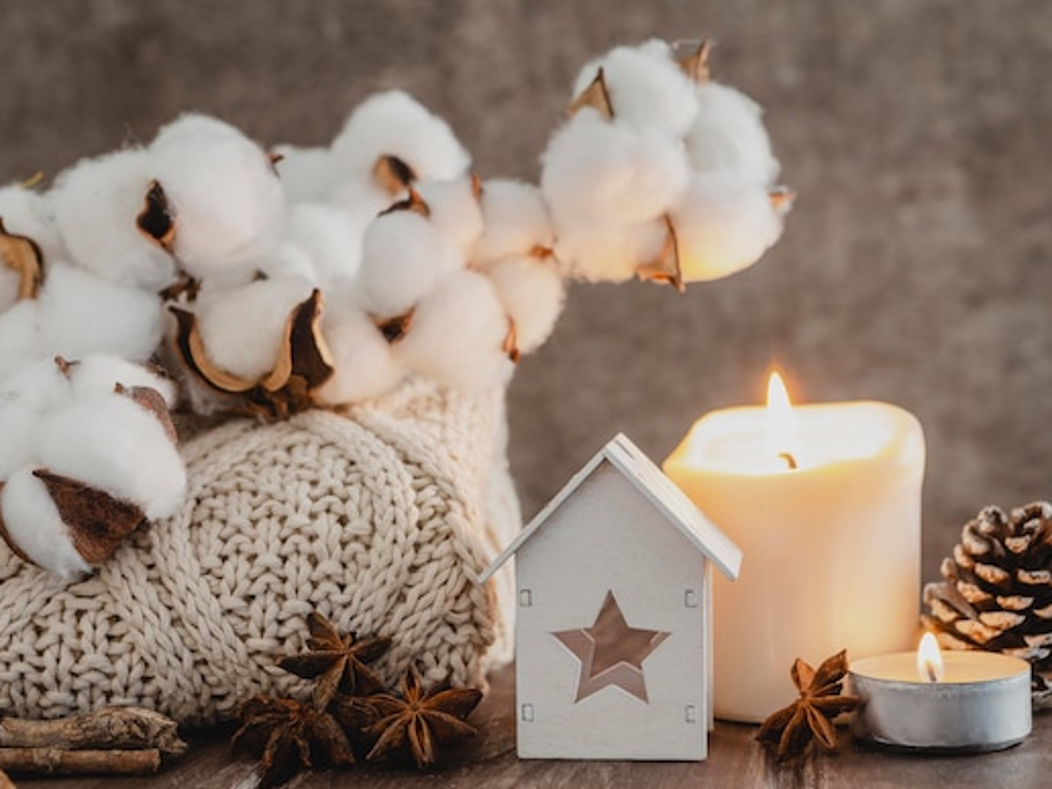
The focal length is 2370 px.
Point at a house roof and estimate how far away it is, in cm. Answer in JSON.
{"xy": [653, 494], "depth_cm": 50.5}
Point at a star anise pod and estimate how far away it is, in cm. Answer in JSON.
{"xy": [412, 720], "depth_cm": 51.1}
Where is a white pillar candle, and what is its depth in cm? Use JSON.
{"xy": [808, 537], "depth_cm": 53.1}
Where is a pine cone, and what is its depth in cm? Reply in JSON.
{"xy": [1026, 600], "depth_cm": 54.6}
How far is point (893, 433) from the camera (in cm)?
55.1
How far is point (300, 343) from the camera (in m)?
0.536
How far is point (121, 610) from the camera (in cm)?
52.1
